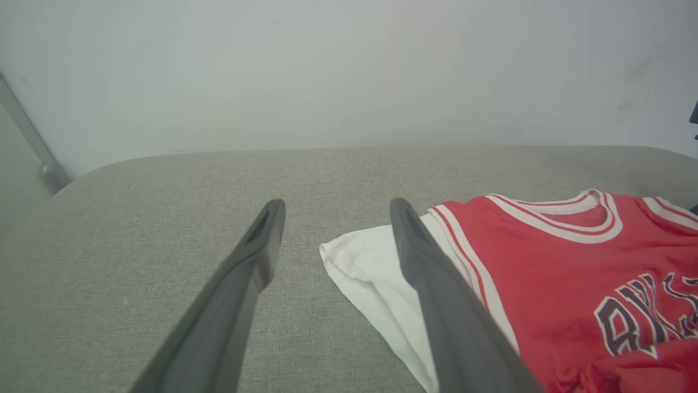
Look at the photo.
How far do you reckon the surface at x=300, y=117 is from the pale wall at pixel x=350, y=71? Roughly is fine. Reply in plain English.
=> The distance of the surface at x=300, y=117 from the pale wall at pixel x=350, y=71 is about 143 mm.
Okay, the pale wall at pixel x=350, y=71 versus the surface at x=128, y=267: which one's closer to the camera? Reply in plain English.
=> Between the surface at x=128, y=267 and the pale wall at pixel x=350, y=71, the nearer to the camera turns out to be the surface at x=128, y=267.
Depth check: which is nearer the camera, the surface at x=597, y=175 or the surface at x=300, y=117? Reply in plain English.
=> In this photo, of the surface at x=597, y=175 and the surface at x=300, y=117, the one closer to the camera is the surface at x=597, y=175.
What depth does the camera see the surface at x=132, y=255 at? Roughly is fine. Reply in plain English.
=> The surface at x=132, y=255 has a depth from the camera of 237 mm.
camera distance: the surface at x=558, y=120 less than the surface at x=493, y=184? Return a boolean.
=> False
